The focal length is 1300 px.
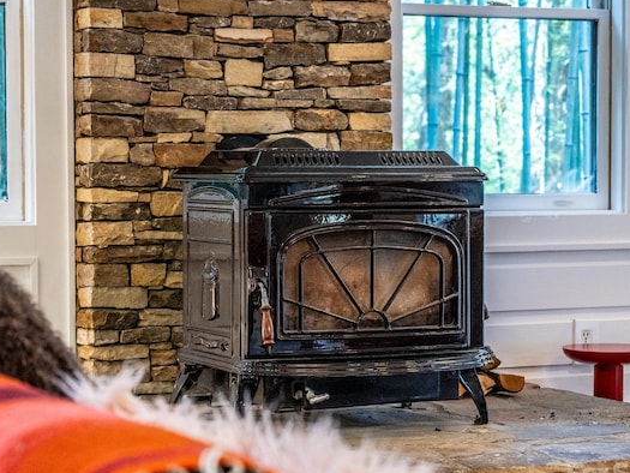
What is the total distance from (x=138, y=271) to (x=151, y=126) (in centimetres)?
42

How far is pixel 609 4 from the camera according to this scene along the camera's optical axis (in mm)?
4559

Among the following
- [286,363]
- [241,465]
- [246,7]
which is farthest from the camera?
[246,7]

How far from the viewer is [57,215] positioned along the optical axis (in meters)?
3.80

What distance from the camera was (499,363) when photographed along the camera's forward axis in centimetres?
417

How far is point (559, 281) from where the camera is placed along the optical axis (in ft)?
14.5

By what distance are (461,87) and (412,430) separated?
1.41m

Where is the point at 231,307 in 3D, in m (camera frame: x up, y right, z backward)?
(-0.18, -0.22, -3.33)

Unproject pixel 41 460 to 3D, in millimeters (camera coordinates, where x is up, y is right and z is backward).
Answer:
(-83, -101, -480)

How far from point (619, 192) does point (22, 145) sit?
6.77ft

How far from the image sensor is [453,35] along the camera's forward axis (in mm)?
4386

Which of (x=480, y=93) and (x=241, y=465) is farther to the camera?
(x=480, y=93)

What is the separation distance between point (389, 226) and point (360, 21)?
0.88 metres

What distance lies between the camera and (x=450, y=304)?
3513 millimetres

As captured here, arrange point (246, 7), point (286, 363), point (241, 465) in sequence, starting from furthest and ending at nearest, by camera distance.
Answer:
point (246, 7) → point (286, 363) → point (241, 465)

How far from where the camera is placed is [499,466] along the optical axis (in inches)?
119

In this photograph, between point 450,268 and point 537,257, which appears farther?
point 537,257

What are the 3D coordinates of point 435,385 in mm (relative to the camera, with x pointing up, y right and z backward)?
(-401, 322, -3482)

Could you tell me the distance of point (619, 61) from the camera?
179 inches

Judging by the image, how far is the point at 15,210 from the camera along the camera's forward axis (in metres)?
3.85

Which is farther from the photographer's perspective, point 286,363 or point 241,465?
point 286,363

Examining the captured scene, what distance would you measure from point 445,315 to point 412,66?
45.0 inches

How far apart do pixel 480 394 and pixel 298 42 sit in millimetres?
1202
